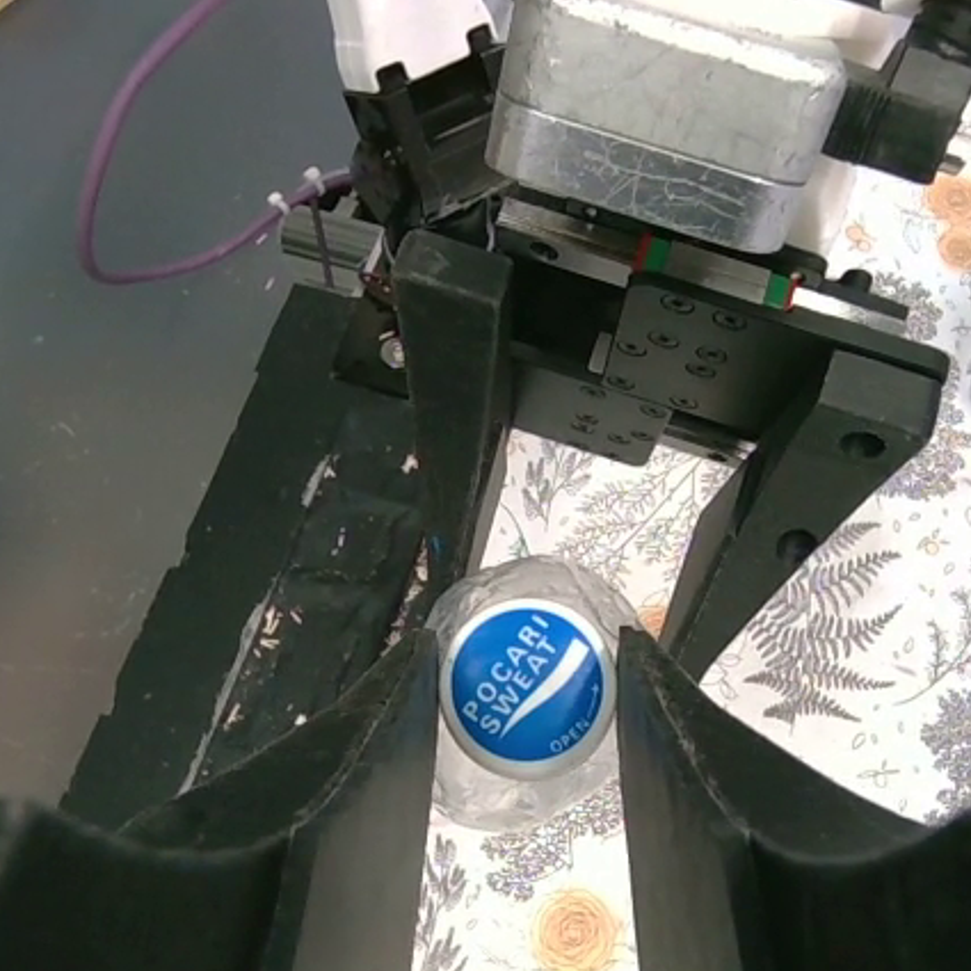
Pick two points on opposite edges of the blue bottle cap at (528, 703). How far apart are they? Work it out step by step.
Actual span ≈ 2.9 cm
Edges: (528, 599), (528, 777)
Span in the image = 777 − 599 = 178 px
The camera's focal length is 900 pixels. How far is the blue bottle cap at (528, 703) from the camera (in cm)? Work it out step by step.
Depth = focal length × actual span ÷ span in the image = 900 × 2.9 ÷ 178 = 14.7 cm
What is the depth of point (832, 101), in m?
0.106
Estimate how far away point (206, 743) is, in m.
0.437
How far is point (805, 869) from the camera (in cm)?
4.6
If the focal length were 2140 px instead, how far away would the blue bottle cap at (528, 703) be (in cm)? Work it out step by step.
Depth = focal length × actual span ÷ span in the image = 2140 × 2.9 ÷ 178 = 34.9 cm
